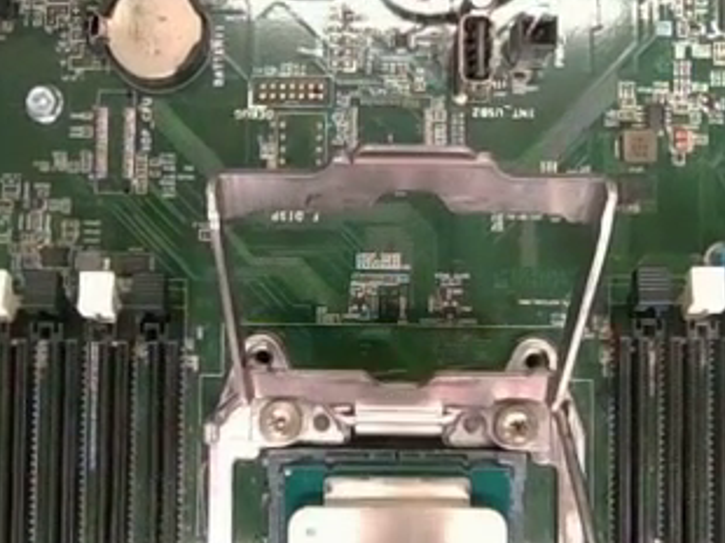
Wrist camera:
Query: What's the as-the-crow-flies distance from the green circuit board located at (314, 15) to point (520, 15)? In metres, please. Answer in a sentence.
Result: The straight-line distance between the green circuit board located at (314, 15) and point (520, 15) is 0.042 m.
Query: how far between point (101, 148) and point (667, 359)
In metres, please. Answer in a sentence.
Result: The segment joining point (101, 148) and point (667, 359) has a length of 0.123 m.
Query: Say the depth of the green circuit board located at (314, 15). In metres, please. Answer in a sentence.
Result: From the lens, the green circuit board located at (314, 15) is about 0.193 m away.
Query: the depth at point (520, 15)? In metres, please. Answer in a sentence.
Result: The photo places point (520, 15) at a depth of 0.185 m.
Query: Compute the depth of point (511, 520) in camera coordinates. In metres, please. Answer in a sentence.
Result: The depth of point (511, 520) is 0.182 m.
